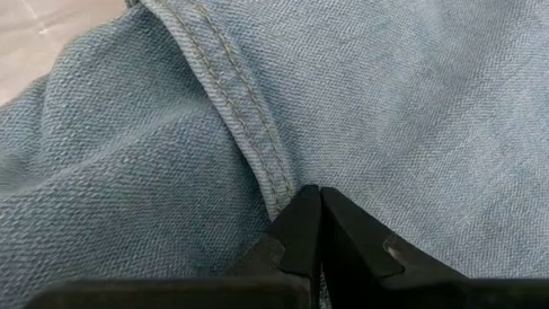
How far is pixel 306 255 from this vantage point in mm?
67

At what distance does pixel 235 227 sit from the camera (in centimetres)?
10.7

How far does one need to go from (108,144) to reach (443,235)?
0.108 meters

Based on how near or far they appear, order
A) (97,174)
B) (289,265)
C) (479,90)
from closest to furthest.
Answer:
(289,265)
(97,174)
(479,90)

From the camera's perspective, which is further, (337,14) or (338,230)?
(337,14)

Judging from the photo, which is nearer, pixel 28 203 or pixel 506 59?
pixel 28 203

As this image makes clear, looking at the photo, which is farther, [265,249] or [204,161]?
[204,161]

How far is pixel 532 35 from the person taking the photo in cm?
14.1

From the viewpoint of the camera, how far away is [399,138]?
0.409 feet

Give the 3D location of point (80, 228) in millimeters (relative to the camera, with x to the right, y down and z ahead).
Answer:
(-46, 18, 89)

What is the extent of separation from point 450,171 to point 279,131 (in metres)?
0.064

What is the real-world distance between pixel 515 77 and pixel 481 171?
0.042m

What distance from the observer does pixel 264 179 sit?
0.339ft

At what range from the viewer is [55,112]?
93mm

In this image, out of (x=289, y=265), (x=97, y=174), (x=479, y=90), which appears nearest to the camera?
(x=289, y=265)

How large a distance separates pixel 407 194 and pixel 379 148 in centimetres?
1.8

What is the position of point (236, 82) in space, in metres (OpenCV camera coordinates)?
(-0.011, -0.020, 0.103)

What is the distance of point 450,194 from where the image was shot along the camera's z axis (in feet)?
0.409

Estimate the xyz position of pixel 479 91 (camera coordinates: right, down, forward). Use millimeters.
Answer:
(77, -24, 134)

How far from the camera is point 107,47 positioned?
0.316ft

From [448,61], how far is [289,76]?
0.068 metres

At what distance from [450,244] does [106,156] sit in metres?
0.110

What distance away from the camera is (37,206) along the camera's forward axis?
0.085 metres
